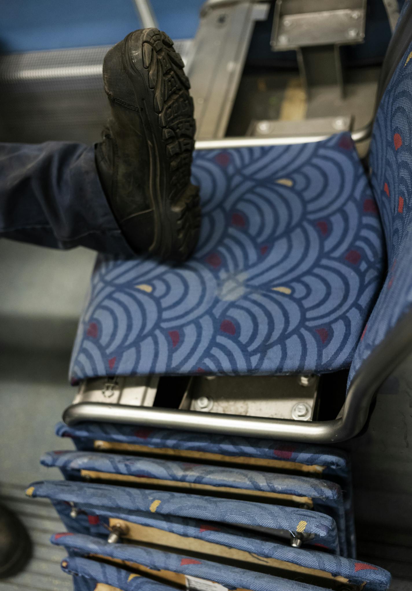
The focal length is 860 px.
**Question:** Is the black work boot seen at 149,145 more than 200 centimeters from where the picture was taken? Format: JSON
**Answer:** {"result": false}

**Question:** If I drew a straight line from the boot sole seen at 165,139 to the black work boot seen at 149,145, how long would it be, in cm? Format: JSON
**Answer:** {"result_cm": 2.7}

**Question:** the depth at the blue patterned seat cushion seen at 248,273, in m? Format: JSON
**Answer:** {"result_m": 1.193}

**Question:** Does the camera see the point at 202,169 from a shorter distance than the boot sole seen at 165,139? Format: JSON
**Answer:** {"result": false}

